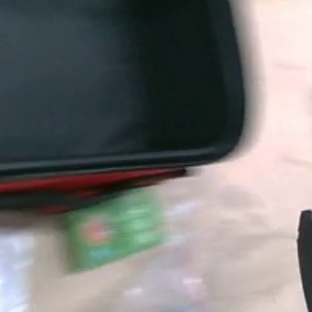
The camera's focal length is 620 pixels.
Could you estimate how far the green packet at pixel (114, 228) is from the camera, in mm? It's about 334 mm away.
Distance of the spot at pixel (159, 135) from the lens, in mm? Depth: 369 mm.
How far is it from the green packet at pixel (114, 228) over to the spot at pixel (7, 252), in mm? Close to 59 mm.
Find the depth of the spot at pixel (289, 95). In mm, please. It's about 488 mm away.
